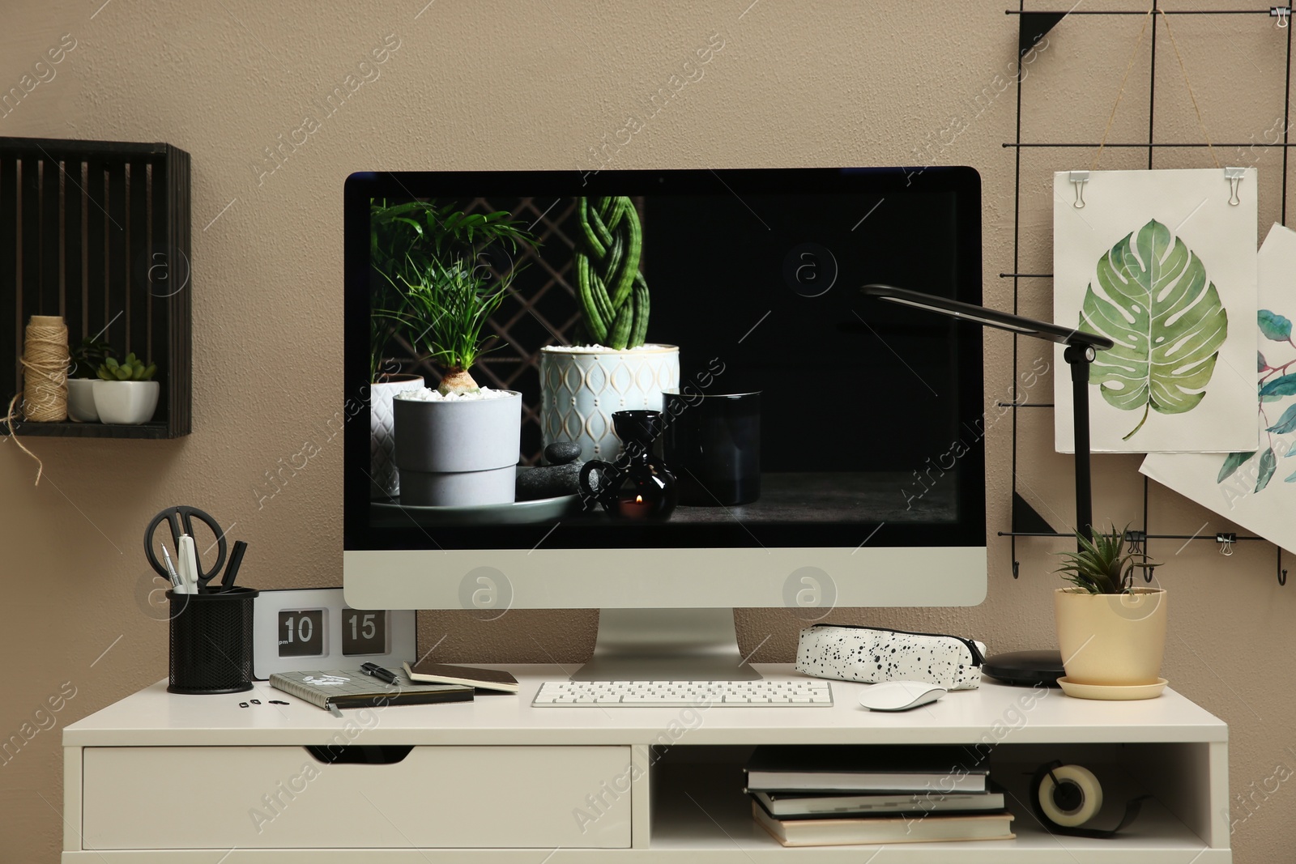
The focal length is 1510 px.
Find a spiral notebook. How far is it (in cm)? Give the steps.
Pixel: (363, 688)
Edges: (270, 680), (472, 695)
Size in the image = sqrt((472 - 270)**2 + (695 - 680)**2) = 203 px
True size ~ 19.2 cm
Depth = focal length * true size / size in the image = 1510 * 19.2 / 203 = 142.8 cm
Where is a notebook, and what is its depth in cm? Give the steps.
Pixel: (884, 829)
Edges: (762, 827), (1011, 827)
Size in the image = 1011 - 762 = 249 px
True size ~ 22.2 cm
Depth = focal length * true size / size in the image = 1510 * 22.2 / 249 = 134.6 cm
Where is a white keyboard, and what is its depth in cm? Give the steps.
Pixel: (684, 693)
Edges: (531, 701), (829, 693)
Size in the image = sqrt((829 - 531)**2 + (701 - 693)**2) = 298 px
True size ~ 28.0 cm
Depth = focal length * true size / size in the image = 1510 * 28.0 / 298 = 141.9 cm
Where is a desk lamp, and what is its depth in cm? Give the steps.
Pixel: (1079, 385)
Edges: (1008, 315), (1059, 676)
Size in the image = sqrt((1059 - 1008)**2 + (676 - 315)**2) = 365 px
True size ~ 36.2 cm
Depth = focal length * true size / size in the image = 1510 * 36.2 / 365 = 149.8 cm
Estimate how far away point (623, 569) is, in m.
1.523
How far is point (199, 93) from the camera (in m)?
1.757
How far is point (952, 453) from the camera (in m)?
1.527
